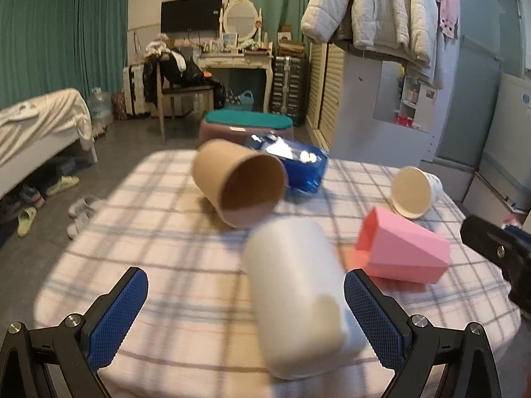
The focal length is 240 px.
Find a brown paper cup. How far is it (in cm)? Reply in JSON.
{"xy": [239, 183], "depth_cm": 32.5}
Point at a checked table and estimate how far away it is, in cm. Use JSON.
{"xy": [161, 247], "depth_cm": 23.8}
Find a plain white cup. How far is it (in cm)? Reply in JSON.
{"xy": [299, 297], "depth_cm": 13.0}
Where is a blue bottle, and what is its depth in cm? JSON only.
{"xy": [293, 165], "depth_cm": 29.6}
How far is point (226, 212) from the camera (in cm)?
28.4
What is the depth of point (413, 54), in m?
0.695
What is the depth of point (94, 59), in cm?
244.3
